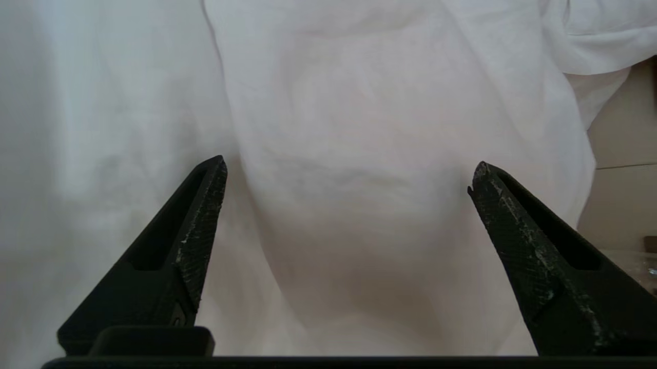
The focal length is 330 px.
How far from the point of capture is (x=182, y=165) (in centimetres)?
12.3

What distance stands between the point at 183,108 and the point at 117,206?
0.140ft

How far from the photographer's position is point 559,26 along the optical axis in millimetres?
336

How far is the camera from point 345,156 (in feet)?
0.453

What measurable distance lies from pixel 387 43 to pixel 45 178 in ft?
0.455

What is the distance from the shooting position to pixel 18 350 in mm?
109

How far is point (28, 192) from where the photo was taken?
10.7 cm

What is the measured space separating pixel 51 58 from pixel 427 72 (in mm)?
143

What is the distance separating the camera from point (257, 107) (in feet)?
0.434

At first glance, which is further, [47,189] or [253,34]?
[253,34]

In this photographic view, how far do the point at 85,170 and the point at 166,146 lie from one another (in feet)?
0.091

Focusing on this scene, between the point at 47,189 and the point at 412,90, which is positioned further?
the point at 412,90

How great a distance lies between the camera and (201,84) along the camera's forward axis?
4.87 inches

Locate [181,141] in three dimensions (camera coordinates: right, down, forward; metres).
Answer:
(-0.054, -0.017, 0.122)

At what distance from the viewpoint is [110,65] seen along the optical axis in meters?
0.114

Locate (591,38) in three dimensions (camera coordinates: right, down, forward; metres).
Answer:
(0.265, -0.152, 0.336)

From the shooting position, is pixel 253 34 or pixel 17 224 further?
pixel 253 34

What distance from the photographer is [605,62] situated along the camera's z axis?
1.156 ft

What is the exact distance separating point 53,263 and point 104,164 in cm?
3.7

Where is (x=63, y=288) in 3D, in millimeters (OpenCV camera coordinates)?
(-91, 34, 115)
